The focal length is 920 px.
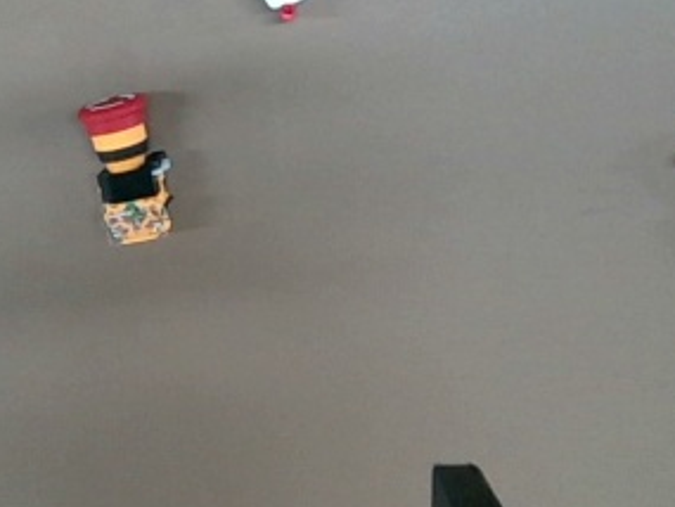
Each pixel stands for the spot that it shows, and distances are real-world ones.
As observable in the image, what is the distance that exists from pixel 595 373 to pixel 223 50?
27.1 centimetres

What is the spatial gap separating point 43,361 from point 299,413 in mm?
154

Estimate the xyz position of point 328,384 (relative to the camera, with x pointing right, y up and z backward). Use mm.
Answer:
(-7, -74, -541)

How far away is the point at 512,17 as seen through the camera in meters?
0.479

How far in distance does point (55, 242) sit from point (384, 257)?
7.40 inches

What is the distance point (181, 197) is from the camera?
510 millimetres

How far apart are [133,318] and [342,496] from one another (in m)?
0.161

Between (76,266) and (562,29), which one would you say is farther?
(76,266)

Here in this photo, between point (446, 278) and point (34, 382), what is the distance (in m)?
0.250

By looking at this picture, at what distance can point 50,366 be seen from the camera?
54.0 centimetres

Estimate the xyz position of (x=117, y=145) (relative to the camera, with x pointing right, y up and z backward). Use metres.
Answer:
(-0.116, 0.056, -0.470)

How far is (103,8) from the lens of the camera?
47.9 centimetres

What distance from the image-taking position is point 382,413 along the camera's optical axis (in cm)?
54.6

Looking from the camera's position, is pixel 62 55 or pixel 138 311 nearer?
pixel 62 55

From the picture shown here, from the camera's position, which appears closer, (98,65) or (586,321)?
(98,65)

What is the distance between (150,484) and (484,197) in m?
0.262

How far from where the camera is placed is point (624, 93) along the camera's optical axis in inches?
19.32

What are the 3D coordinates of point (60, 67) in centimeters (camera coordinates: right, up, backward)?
(-15.4, 10.3, -48.8)

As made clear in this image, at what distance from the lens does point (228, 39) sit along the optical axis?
48.4 cm

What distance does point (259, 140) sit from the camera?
0.500 metres

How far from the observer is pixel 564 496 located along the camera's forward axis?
22.00 inches
